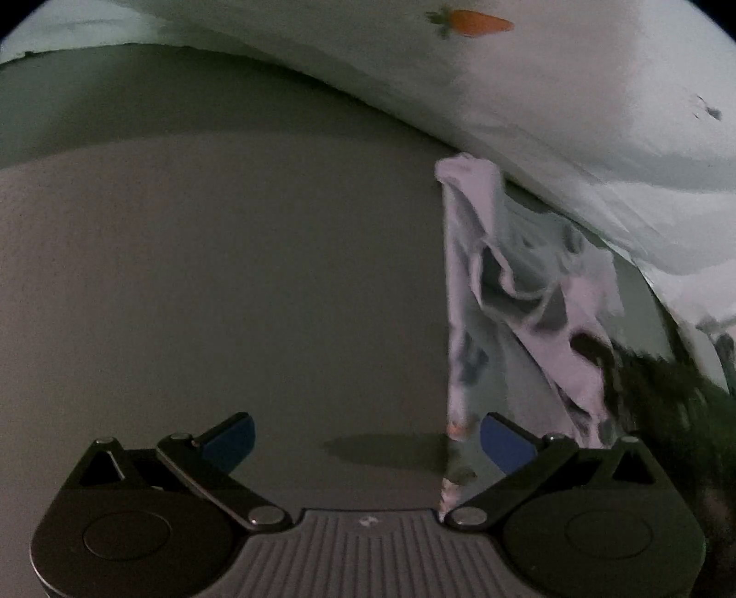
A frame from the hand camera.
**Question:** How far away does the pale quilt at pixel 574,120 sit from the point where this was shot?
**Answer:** It's roughly 29.2 cm from the lens.

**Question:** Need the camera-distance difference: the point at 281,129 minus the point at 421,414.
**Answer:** By about 5.3 cm.

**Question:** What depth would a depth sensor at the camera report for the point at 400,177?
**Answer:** 30.7 cm.

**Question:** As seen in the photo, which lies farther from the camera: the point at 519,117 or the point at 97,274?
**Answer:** The point at 519,117 is the more distant one.

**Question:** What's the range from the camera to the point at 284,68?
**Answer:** About 31.6 cm.

